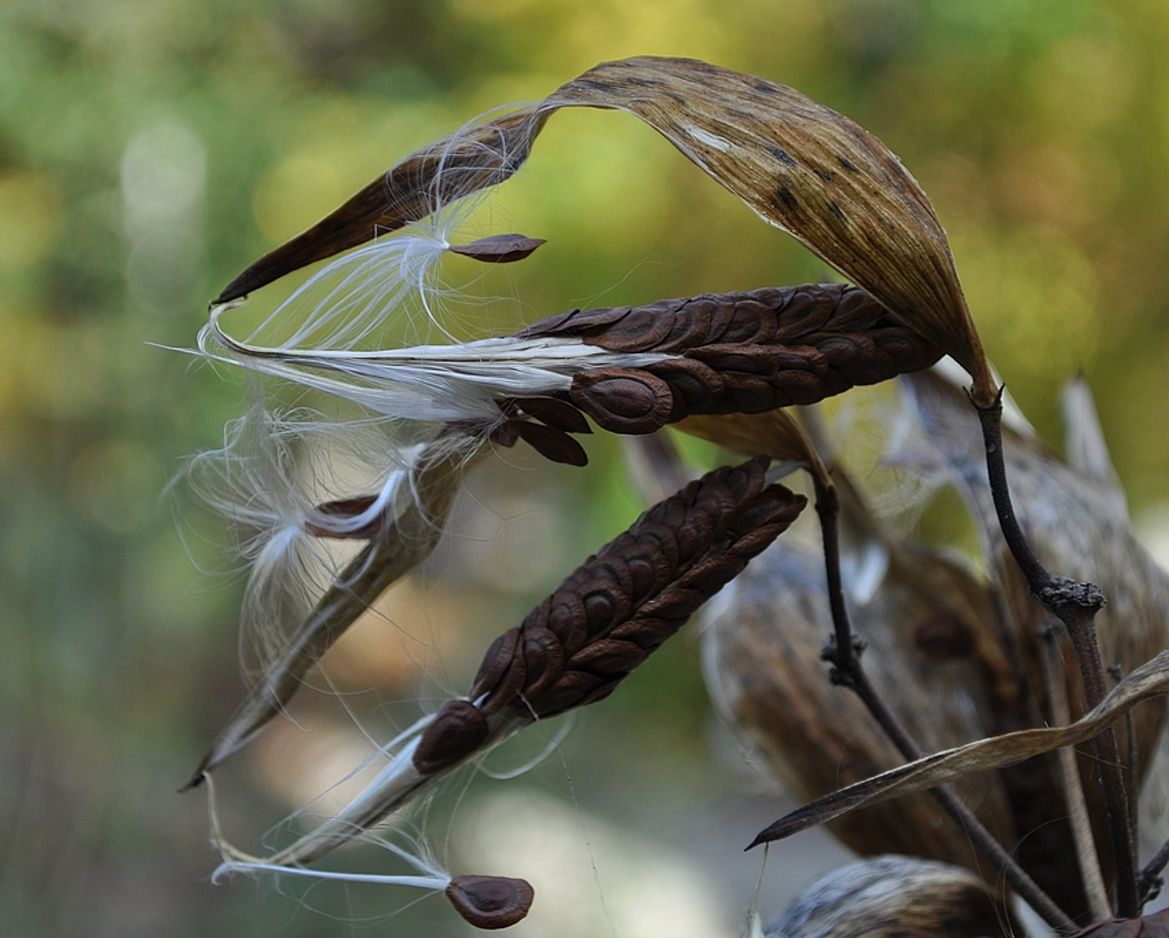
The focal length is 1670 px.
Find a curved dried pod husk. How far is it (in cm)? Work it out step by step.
Pixel: (733, 150)
Edges: (244, 271), (931, 211)
Size in pixels = √((931 − 244)² + (271 − 211)²) = 690 px
True size ≈ 6.2 cm
Depth = focal length × true size / size in pixels = 1670 × 6.2 / 690 = 15.0 cm
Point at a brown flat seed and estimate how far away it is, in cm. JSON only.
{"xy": [623, 399], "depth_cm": 14.9}
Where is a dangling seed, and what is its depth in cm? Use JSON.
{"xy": [498, 248], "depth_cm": 15.5}
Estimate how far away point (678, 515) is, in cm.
15.8
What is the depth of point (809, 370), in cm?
15.2
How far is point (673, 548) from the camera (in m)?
0.16
